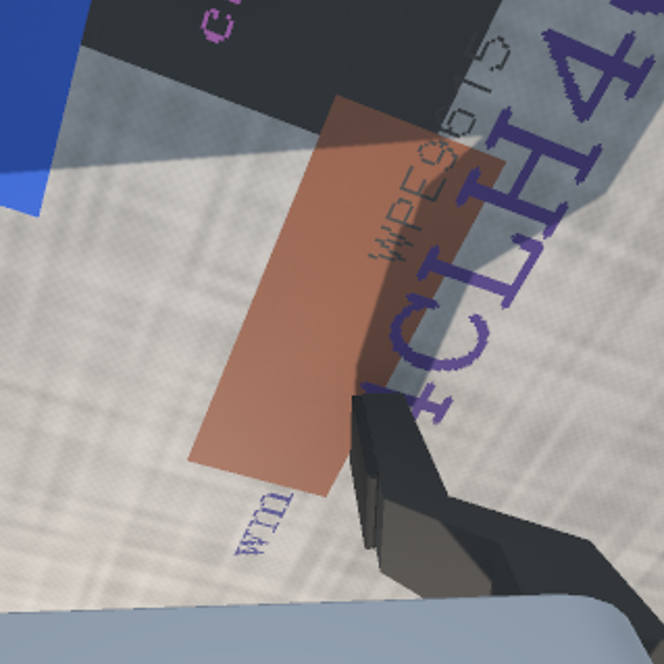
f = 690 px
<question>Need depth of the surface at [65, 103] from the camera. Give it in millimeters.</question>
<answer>Maybe 105 mm.</answer>
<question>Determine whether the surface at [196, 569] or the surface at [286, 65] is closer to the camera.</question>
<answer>The closer one is the surface at [286, 65].</answer>
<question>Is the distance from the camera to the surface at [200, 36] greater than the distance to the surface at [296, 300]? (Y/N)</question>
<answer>N</answer>
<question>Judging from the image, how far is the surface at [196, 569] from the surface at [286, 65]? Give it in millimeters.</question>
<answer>About 112 mm.</answer>
